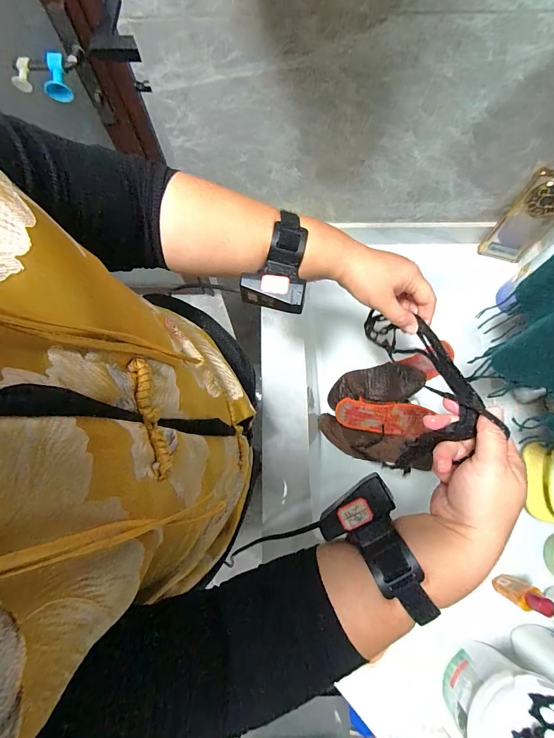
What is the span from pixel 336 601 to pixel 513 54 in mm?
573

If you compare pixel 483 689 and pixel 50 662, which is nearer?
pixel 50 662

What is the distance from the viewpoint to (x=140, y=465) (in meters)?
0.209

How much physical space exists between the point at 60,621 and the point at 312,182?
1.877 feet

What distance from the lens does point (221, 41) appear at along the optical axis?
34.6 cm

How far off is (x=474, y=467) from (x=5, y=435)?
1.006 ft

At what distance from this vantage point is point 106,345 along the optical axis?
212 mm

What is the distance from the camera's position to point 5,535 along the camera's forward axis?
0.462ft

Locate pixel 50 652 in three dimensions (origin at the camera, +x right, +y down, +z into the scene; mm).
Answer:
(-91, 114, 135)

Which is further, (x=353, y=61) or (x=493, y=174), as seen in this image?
(x=493, y=174)

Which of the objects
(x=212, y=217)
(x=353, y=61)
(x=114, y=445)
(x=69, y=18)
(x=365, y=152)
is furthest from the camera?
(x=69, y=18)

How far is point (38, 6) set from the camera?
55.6cm

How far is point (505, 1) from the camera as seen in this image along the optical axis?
1.068ft

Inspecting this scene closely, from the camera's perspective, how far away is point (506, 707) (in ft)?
1.196

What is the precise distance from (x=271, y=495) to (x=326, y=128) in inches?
20.68

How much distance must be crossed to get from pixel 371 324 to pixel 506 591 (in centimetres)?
41.1

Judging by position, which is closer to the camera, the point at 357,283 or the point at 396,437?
the point at 357,283

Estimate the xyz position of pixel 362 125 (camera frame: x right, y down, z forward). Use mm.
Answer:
(111, -315, 437)

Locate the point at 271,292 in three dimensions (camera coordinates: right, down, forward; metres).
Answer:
(-0.006, -0.080, 0.351)

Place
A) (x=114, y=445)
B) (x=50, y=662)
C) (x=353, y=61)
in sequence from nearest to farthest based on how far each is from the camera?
(x=50, y=662) < (x=114, y=445) < (x=353, y=61)

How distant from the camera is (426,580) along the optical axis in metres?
0.258

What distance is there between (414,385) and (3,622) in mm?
706

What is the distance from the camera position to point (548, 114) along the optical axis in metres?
0.428
